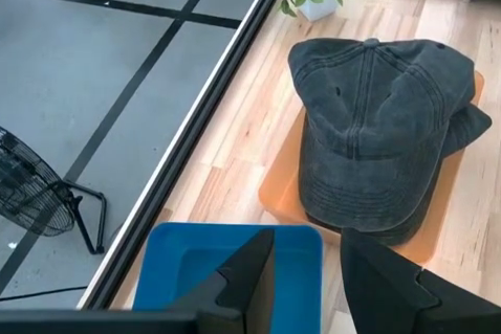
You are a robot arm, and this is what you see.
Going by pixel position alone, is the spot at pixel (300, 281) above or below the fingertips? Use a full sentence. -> In the photo, the spot at pixel (300, 281) is below the fingertips.
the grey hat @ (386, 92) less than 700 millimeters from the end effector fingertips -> Yes
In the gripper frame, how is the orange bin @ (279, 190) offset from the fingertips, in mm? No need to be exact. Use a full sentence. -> Using the gripper's own axes, the move from the fingertips to the orange bin @ (279, 190) is 10 millimeters left, 82 millimeters down and 272 millimeters forward.
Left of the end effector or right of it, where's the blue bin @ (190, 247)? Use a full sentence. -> The lateral correction needed for the blue bin @ (190, 247) is to the left.
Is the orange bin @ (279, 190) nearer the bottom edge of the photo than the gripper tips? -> No.
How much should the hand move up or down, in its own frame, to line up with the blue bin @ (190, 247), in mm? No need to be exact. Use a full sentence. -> Seen from the wrist camera, the blue bin @ (190, 247) sits off the gripper axis vertically, at 156 millimeters down.
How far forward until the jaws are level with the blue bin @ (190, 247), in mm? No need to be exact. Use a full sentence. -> In the pointing direction, the distance still to close between the jaws and the blue bin @ (190, 247) is 268 millimeters.
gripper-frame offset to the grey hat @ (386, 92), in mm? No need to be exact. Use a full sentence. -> The TCP reaches the grey hat @ (386, 92) after a tool-frame translation of 100 millimeters right, 28 millimeters up and 266 millimeters forward.
